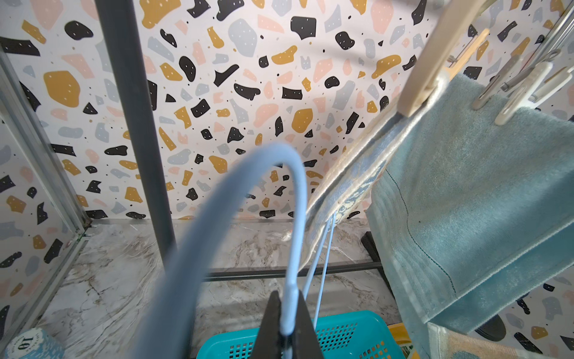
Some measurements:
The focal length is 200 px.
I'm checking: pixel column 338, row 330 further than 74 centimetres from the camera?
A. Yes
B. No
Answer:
B.
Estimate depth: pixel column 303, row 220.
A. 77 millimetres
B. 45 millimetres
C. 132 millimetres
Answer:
A.
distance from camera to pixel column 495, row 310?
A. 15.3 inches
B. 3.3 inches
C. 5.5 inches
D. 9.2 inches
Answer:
D.
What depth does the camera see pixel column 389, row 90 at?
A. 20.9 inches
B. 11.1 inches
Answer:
A.
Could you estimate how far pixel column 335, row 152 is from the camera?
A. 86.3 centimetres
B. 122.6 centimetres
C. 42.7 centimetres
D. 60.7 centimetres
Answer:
D.
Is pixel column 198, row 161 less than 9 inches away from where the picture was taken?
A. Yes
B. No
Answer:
B.
